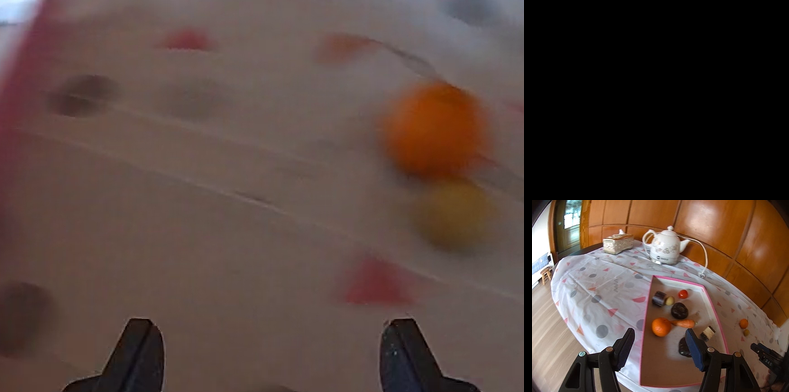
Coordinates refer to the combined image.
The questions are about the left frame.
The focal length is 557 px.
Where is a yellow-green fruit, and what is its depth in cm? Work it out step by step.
Position in the image: (455, 215)
Opposite edges: (439, 248), (467, 180)
Size in pixels = sqrt((467 - 439)**2 + (248 - 180)**2) = 74 px
Actual size ~ 2.7 cm
Distance from the camera = focal length * actual size / size in pixels = 557 * 2.7 / 74 = 20.3 cm
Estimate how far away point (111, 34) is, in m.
0.289
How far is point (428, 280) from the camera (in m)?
0.189
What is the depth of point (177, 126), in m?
0.241
